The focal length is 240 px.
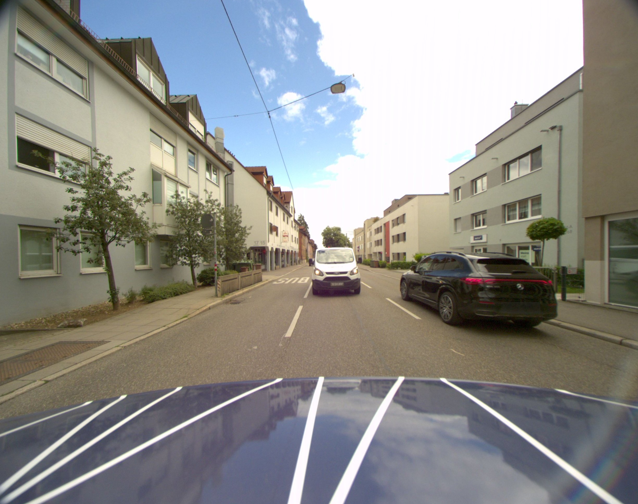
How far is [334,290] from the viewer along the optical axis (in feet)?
30.9

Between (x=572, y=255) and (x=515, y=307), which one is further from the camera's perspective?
(x=572, y=255)

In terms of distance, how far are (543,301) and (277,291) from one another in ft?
33.7

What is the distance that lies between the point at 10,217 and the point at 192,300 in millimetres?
5026

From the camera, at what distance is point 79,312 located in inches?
298

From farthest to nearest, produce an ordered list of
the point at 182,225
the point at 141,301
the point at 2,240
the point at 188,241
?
the point at 188,241
the point at 182,225
the point at 141,301
the point at 2,240

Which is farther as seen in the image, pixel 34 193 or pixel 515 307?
pixel 34 193

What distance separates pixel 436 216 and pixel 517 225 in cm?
1591

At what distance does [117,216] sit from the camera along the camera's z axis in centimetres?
660

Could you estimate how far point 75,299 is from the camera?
7.45 metres

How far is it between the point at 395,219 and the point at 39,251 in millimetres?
39816

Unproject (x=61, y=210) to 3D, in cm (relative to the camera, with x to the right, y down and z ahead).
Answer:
(-764, -124, 718)

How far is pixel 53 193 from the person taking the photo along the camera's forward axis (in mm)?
6997

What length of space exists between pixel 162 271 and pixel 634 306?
17171 millimetres

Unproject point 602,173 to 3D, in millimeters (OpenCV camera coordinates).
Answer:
(7883, -2157, 6528)

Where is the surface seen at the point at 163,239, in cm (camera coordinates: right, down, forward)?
(-747, -58, 1153)

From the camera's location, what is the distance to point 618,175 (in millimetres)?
6168

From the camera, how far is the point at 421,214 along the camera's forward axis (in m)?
30.3

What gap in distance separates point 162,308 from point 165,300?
82 cm

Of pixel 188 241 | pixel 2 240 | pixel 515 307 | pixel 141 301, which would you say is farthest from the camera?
pixel 188 241

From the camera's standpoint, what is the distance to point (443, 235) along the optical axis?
30.3 m

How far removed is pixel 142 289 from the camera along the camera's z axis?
10162 millimetres

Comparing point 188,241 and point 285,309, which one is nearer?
point 285,309
